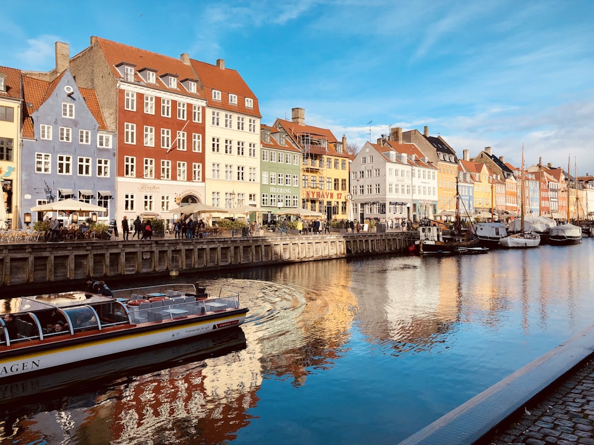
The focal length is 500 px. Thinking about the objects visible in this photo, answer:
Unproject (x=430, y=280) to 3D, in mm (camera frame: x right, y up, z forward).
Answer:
(9117, -3959, 33938)

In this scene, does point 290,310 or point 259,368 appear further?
point 290,310

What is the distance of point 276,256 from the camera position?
1652 inches

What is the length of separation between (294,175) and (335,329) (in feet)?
150

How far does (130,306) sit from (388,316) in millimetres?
10844

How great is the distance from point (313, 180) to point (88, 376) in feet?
182

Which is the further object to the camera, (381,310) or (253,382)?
(381,310)

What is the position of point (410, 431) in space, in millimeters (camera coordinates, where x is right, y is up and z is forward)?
(2304, -4264, 10109)

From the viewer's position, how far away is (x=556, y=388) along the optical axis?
9.12 metres

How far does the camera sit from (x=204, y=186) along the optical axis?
51.3 m

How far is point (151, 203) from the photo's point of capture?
46.1 m

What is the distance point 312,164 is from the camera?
67500 mm

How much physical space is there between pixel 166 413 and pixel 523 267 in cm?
3772

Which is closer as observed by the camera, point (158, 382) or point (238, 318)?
point (158, 382)

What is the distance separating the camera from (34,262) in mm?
27047

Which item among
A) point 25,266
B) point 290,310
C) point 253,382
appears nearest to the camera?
point 253,382

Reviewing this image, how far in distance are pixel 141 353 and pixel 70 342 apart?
8.38 ft

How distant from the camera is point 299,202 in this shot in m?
64.2

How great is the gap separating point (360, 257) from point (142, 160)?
23338mm

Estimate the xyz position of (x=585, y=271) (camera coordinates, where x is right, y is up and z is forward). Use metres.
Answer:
(22.37, -3.80, 38.50)

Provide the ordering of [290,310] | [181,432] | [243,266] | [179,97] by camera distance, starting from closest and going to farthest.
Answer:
[181,432]
[290,310]
[243,266]
[179,97]

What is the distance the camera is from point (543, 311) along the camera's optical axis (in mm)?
22438

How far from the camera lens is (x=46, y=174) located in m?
38.9
